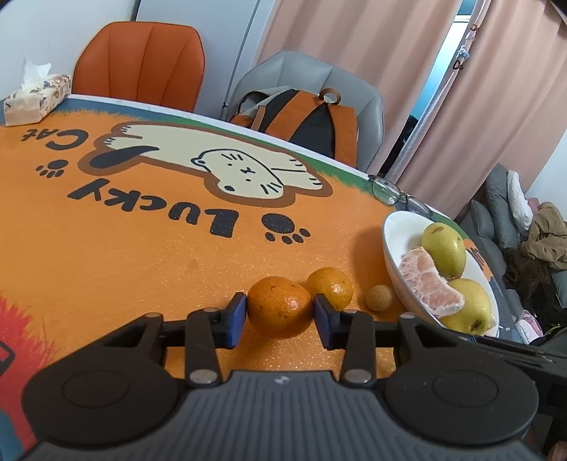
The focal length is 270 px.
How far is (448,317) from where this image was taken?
0.208 m

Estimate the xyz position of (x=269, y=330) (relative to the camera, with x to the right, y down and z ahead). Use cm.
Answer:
(-0.6, 5.1, 13.7)

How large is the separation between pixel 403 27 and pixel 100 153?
1.559 metres

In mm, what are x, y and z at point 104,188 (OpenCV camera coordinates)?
(-182, -50, 225)

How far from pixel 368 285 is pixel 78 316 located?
261mm

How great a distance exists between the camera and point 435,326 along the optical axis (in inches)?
3.31

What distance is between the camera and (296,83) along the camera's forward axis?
72.4 cm

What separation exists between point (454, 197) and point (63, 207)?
217.3cm

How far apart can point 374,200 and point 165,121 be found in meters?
0.367

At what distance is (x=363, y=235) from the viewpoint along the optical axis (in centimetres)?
32.4

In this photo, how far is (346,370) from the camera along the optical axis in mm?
63

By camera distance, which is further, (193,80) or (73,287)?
(193,80)

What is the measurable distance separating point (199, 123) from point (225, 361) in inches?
14.91

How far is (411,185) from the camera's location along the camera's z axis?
64.35 inches

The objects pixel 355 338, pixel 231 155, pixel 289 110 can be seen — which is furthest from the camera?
pixel 289 110

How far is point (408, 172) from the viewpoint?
1570 mm

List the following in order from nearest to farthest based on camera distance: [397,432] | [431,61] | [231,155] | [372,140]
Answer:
[397,432], [231,155], [372,140], [431,61]

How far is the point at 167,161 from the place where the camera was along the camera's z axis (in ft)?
0.961

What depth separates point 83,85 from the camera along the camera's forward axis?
576 millimetres

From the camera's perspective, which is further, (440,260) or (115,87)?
(115,87)

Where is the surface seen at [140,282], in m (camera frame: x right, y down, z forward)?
(-0.104, 0.034, 0.174)

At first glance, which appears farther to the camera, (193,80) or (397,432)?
(193,80)

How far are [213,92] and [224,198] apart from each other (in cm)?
82.9
